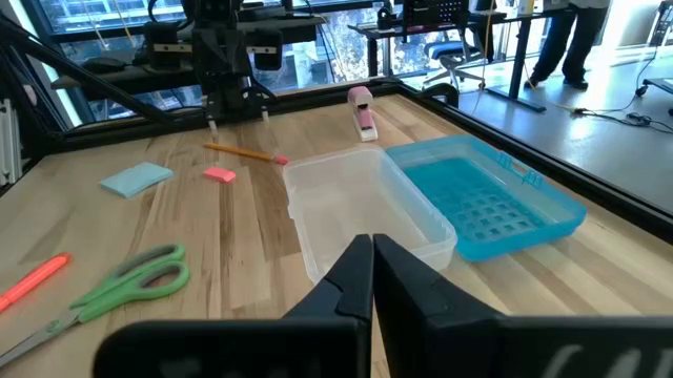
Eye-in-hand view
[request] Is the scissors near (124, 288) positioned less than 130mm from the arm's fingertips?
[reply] no
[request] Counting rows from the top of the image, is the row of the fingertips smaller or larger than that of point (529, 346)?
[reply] smaller
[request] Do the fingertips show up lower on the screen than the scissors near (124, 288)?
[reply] no
